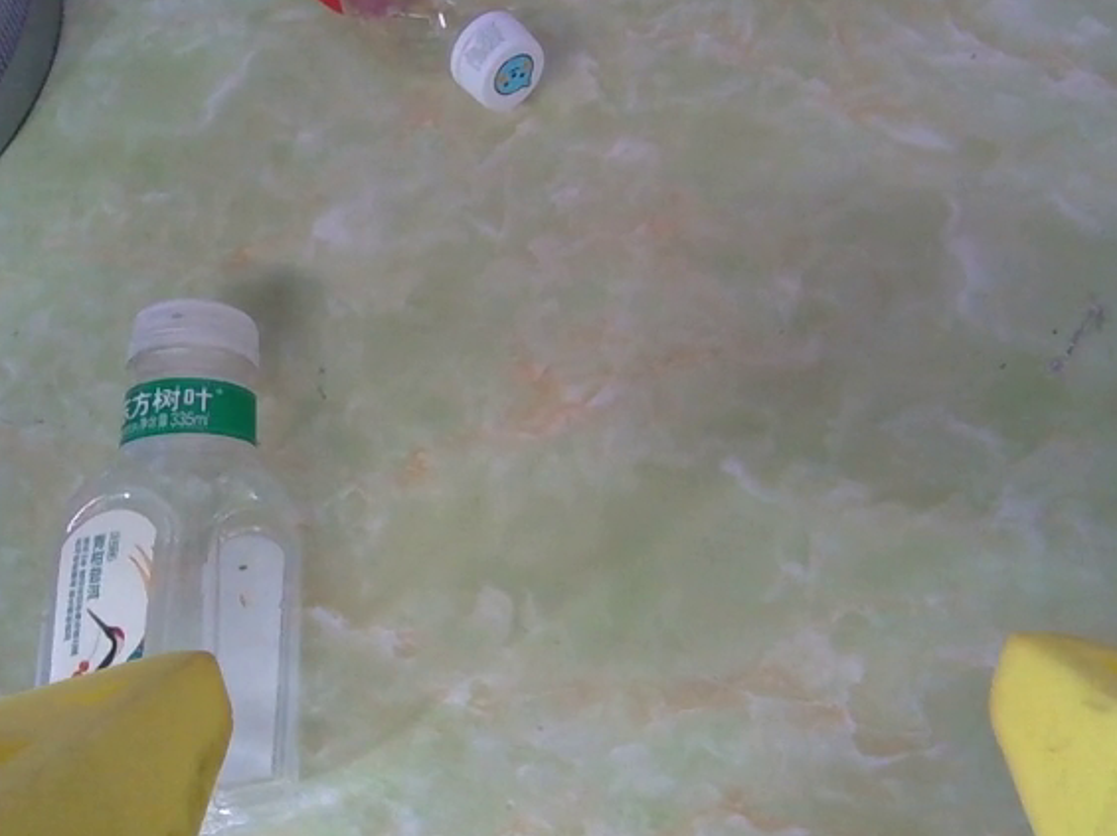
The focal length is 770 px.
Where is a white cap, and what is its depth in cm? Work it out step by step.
Location: (497, 56)
Opposite edges: (465, 28), (528, 91)
Span in pixels = sqrt((528 - 465)**2 + (91 - 28)**2) = 89 px
True span ~ 3.1 cm
Distance from the camera = focal length * true span / span in pixels = 770 * 3.1 / 89 = 26.8 cm
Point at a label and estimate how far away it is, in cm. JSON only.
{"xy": [105, 554], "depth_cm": 21.4}
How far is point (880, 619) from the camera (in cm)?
21.8
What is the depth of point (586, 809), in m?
0.220
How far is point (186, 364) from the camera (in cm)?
24.6
